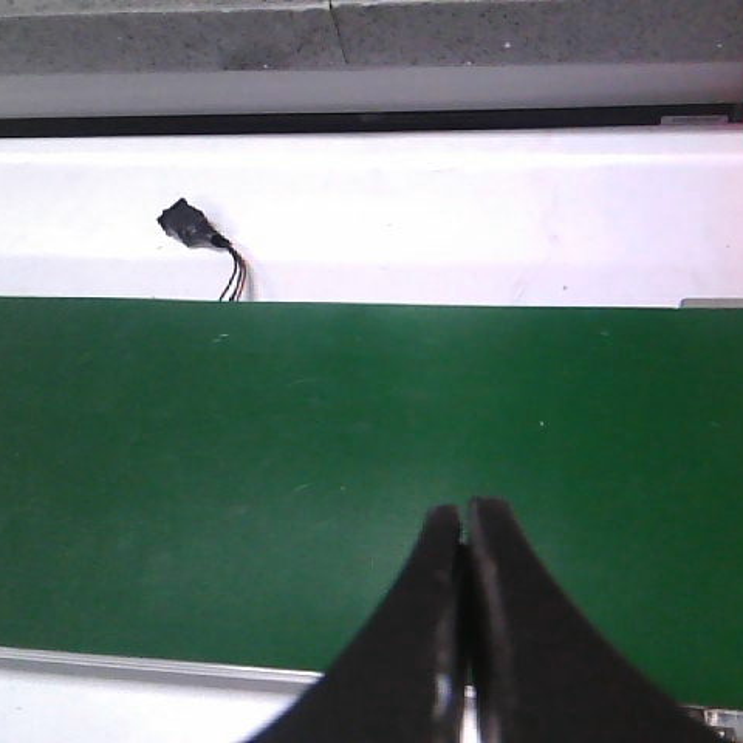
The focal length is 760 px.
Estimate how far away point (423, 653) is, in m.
0.074
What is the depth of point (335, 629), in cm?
25.5
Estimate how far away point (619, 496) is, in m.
0.265
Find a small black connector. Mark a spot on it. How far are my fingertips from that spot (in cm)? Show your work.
Where the fingertips would meet: pixel (474, 560), depth ≈ 11.7 cm
Small black connector: pixel (183, 223), depth ≈ 42.7 cm
Ahead = object depth - fingertip depth = 42.7 - 11.7 = 31.0 cm
Right of the fingertips ≈ -16.1 cm
Down from the fingertips ≈ -10.5 cm
Distance = √(ahead² + right² + down²) = √(31.0² + (-16.1)² + (-10.5)²) = 36.5 cm
